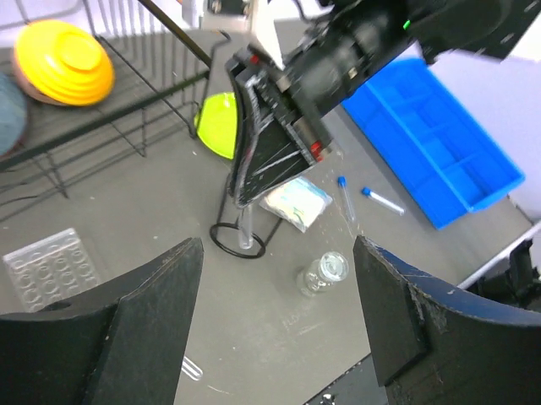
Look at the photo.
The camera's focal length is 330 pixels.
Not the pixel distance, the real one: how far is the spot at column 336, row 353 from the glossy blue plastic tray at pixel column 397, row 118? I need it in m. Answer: 0.420 metres
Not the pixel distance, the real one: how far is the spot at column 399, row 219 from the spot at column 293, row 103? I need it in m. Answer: 0.427 metres
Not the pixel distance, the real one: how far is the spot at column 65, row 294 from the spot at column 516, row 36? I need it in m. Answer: 0.506 metres
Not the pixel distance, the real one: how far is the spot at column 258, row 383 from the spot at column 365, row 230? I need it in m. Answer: 0.298 metres
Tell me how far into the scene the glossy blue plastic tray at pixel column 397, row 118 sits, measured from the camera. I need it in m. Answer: 0.608 metres
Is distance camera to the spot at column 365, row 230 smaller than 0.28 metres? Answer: no
